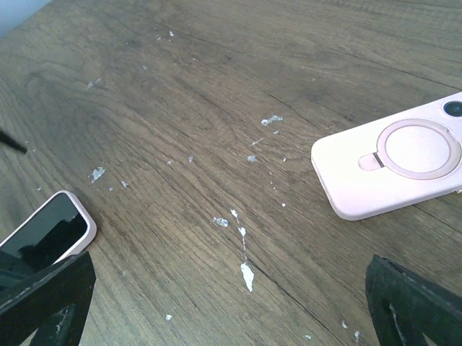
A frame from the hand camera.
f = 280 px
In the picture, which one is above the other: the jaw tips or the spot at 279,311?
The jaw tips.

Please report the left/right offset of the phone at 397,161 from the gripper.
12.7 centimeters right.

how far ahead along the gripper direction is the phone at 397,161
13.0 centimeters.

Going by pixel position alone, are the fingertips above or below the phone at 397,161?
Below.

